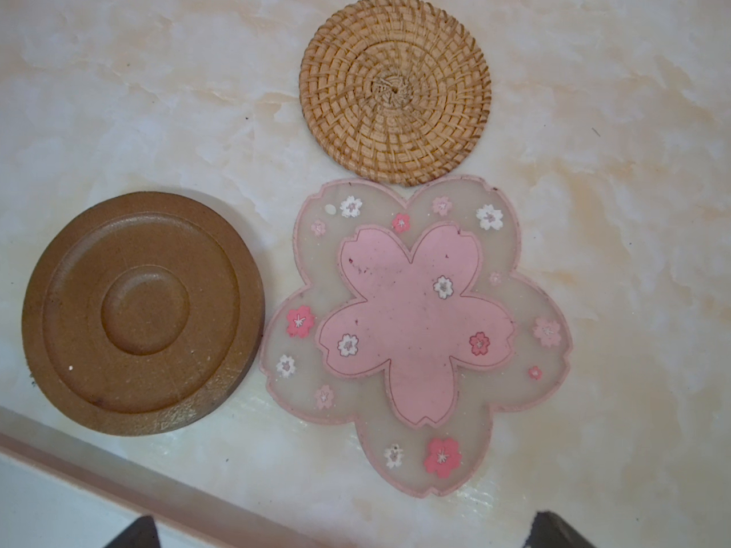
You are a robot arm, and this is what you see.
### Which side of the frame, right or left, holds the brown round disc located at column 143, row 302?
Left.

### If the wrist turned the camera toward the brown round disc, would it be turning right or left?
Left.

